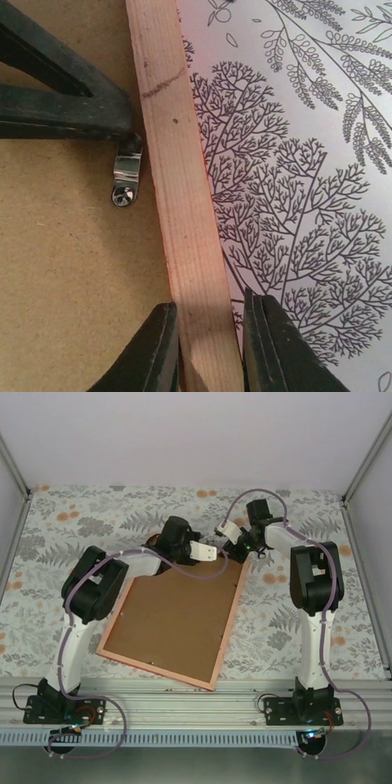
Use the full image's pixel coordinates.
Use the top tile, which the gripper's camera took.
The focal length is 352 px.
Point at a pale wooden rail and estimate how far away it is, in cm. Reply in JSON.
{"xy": [175, 163], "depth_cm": 9.6}
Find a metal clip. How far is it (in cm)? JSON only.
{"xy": [127, 175], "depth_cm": 10.5}
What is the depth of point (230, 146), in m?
0.12
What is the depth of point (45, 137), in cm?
9.2
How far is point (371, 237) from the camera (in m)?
0.11
